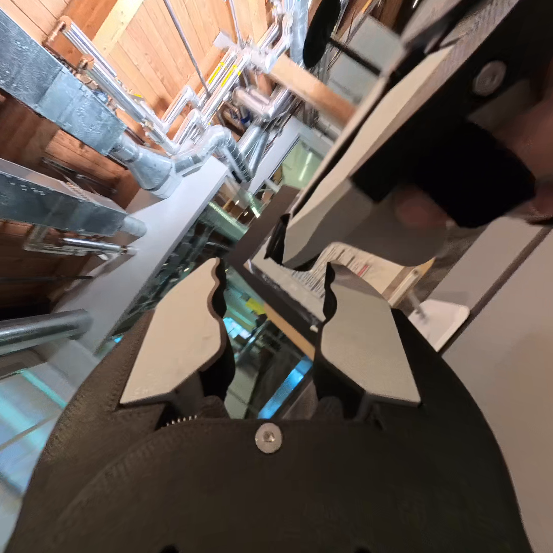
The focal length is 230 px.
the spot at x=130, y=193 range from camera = 290.7 centimeters
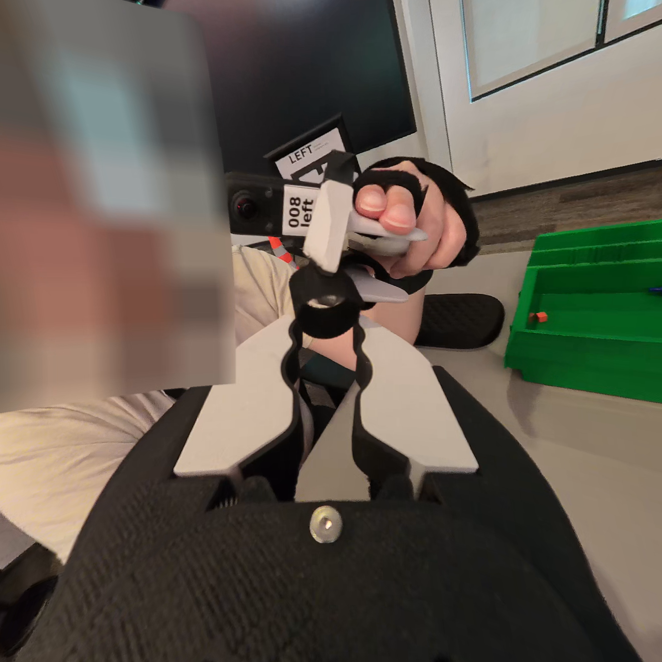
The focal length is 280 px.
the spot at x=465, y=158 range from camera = 233.2 centimeters
